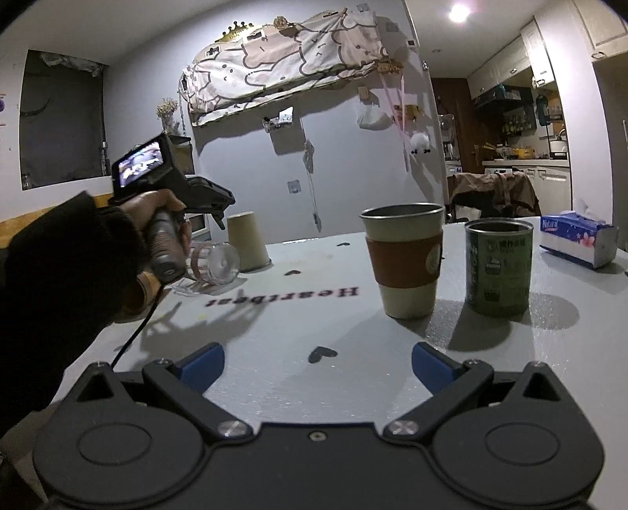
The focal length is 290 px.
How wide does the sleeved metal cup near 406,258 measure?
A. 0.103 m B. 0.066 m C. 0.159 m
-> B
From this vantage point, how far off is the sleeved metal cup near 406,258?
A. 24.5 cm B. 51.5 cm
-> A
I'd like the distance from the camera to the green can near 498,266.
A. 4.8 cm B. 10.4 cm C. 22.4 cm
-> C
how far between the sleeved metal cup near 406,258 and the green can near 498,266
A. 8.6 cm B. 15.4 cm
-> A
